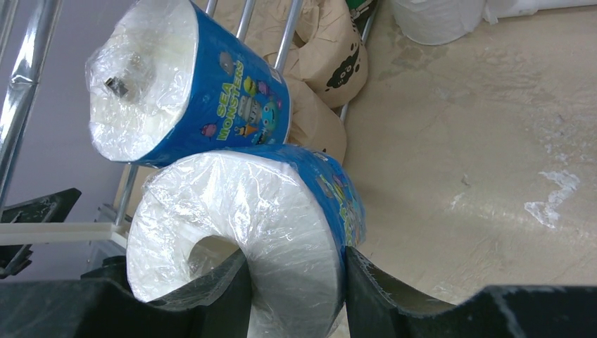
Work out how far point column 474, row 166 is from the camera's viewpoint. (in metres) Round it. ~0.35 metres
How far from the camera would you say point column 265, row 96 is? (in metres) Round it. ~0.22 metres
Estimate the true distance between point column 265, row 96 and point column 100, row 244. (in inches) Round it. ~27 inches
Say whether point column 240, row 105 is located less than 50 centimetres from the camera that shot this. yep
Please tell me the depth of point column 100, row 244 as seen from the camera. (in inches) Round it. ~28 inches
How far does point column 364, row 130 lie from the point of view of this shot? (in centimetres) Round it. ~42 centimetres
